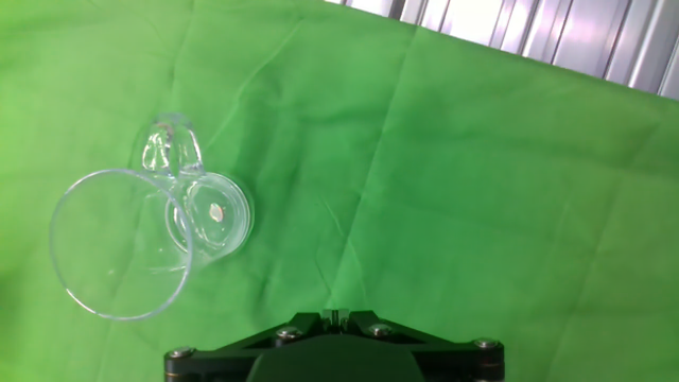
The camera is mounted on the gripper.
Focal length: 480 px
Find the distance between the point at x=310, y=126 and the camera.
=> Somewhere near 391 mm.
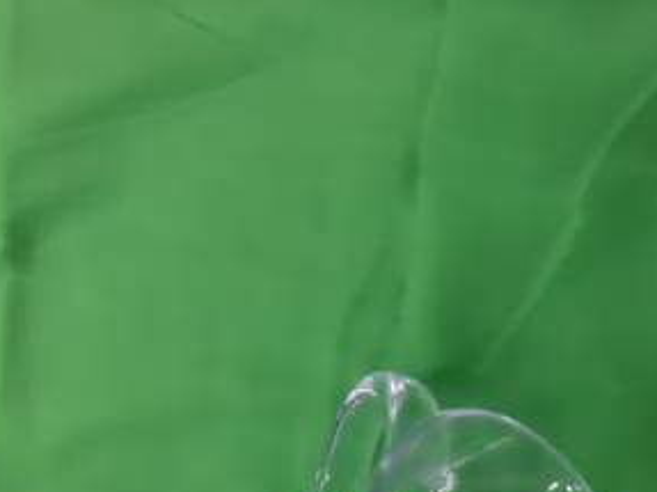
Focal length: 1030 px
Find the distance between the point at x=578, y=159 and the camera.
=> Somewhere near 329 mm.
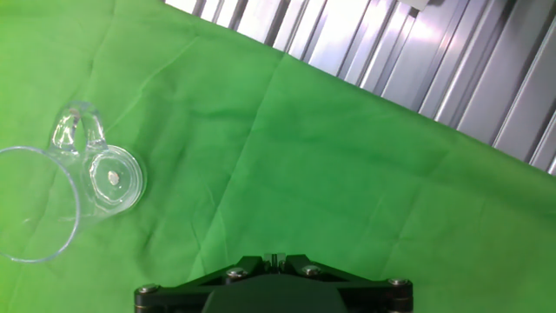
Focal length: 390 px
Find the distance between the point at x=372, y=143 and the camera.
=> Somewhere near 393 mm.
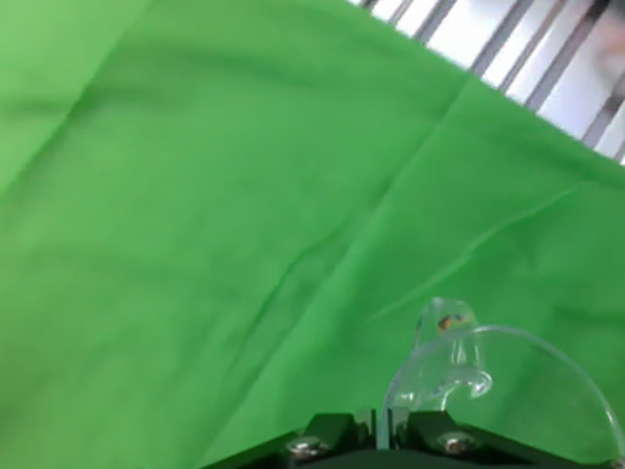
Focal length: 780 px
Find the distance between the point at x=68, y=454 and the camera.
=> Somewhere near 428 mm.
